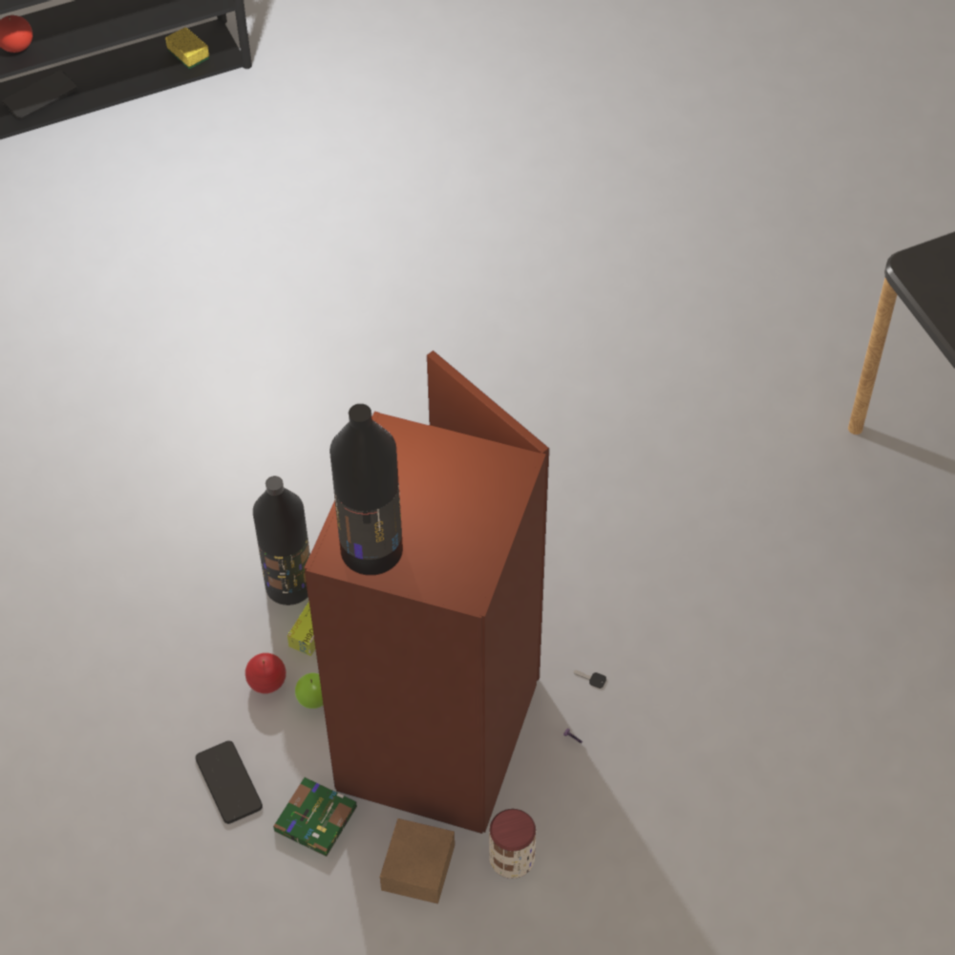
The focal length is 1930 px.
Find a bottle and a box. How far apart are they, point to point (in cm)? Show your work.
Bottle: at (282, 542), depth ~ 329.4 cm
Box: at (417, 860), depth ~ 310.1 cm
Offset in the image plane ~ 55.6 cm
Depth offset = 329.4 - 310.1 = 19.3 cm
Total distance = sqrt(offset in the image plane**2 + depth offset**2) = sqrt(55.6**2 + 19.3**2) = 58.9 cm
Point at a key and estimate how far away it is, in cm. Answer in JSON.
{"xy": [593, 679], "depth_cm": 335.6}
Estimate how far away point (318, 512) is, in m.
3.573
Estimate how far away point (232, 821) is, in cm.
319.7
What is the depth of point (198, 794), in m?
3.233
